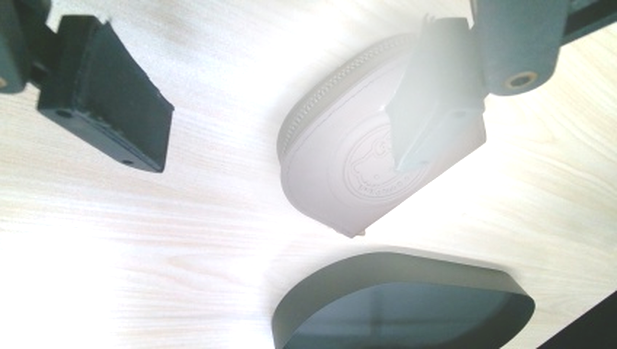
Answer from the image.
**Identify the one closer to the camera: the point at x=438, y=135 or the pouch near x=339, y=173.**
point at x=438, y=135

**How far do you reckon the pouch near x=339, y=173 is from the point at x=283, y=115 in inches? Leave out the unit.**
1.7

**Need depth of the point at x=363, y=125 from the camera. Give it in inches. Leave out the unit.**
5.8

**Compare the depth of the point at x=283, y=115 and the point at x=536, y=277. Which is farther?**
point at x=536, y=277

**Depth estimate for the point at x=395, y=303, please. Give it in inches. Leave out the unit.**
11.9

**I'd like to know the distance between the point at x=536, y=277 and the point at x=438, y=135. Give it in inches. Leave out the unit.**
15.1

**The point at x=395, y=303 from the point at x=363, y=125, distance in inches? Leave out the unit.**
8.7

